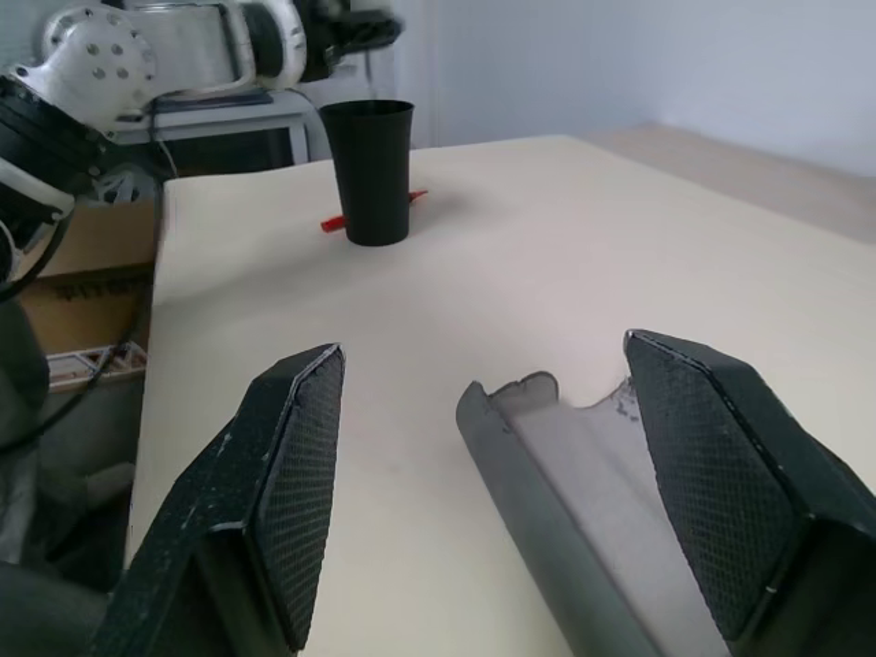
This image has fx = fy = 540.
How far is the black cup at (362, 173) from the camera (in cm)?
45.0
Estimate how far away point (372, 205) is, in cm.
45.0
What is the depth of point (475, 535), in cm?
22.9
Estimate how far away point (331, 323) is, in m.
0.376
